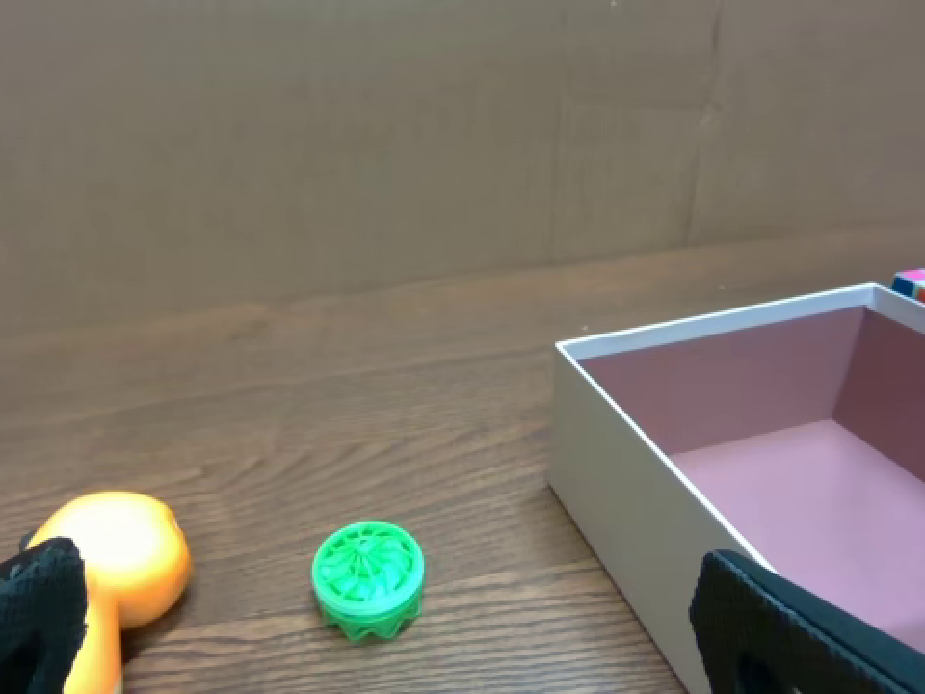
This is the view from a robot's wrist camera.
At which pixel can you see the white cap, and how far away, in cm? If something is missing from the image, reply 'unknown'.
unknown

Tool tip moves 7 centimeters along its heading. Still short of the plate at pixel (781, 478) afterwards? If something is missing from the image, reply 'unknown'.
unknown

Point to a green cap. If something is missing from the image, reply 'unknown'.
(369, 581)

